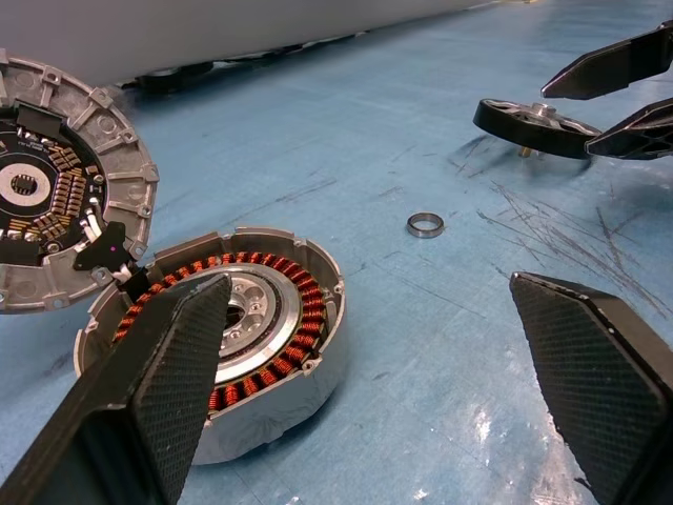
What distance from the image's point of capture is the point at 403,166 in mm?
297

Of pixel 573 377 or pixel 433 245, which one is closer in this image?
pixel 573 377

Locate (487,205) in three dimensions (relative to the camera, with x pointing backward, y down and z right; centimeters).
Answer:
(-24.7, -3.1, 9.1)

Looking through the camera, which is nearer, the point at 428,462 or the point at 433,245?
the point at 428,462

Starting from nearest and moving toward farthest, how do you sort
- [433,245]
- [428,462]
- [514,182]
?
[428,462] < [433,245] < [514,182]

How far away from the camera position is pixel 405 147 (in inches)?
12.73

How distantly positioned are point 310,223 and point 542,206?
0.447 feet

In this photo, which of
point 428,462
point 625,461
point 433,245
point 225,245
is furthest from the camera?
point 433,245

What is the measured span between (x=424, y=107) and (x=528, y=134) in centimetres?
15.6

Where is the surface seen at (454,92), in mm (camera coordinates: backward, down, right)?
(-426, -172, 123)

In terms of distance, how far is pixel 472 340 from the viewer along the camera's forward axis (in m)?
0.169

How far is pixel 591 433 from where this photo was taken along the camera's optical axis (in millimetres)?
72

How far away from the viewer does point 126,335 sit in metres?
0.071

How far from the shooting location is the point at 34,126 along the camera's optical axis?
0.474ft

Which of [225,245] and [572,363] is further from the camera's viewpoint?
[225,245]

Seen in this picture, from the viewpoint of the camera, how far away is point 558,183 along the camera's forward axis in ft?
0.858

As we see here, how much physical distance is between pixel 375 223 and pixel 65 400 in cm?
19.5

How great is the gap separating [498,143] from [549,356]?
0.266m

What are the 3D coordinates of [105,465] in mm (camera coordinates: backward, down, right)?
(-58, 30, -33)

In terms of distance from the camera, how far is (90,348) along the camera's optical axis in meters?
0.146

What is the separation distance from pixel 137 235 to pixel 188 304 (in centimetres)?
10.3

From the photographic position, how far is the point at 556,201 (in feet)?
0.804

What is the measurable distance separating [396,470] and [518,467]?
38mm
